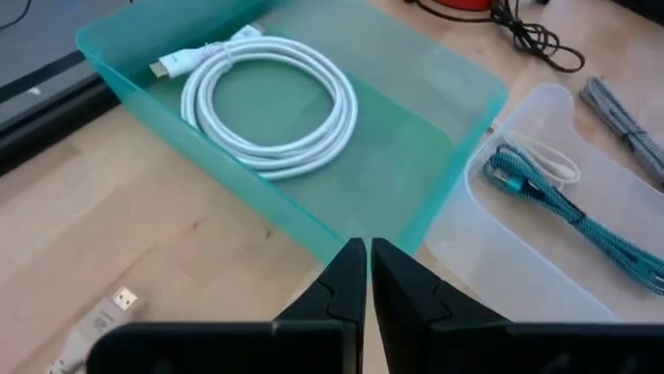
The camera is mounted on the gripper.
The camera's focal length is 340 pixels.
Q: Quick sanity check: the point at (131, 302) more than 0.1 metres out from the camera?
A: Yep
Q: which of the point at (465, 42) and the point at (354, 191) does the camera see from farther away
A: Seen from the camera, of the point at (465, 42) and the point at (354, 191) the further one is the point at (465, 42).
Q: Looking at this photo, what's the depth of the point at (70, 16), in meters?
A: The point at (70, 16) has a depth from the camera of 1.498 metres.
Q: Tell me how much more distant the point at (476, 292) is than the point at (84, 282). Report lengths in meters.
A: Relative to the camera, the point at (476, 292) is deeper than the point at (84, 282) by 0.036 metres.
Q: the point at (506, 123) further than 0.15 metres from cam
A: Yep
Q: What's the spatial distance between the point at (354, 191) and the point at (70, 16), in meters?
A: distance from the point at (354, 191) to the point at (70, 16) is roughly 1.898 metres
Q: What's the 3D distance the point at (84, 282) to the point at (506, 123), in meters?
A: distance from the point at (84, 282) to the point at (506, 123) is roughly 0.368 metres
